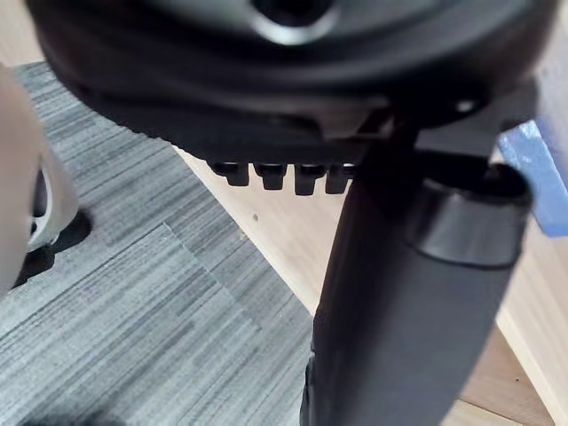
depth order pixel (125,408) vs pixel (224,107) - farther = pixel (125,408)
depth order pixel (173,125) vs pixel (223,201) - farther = pixel (223,201)
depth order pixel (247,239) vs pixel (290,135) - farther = pixel (247,239)
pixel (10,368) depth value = 15.9in
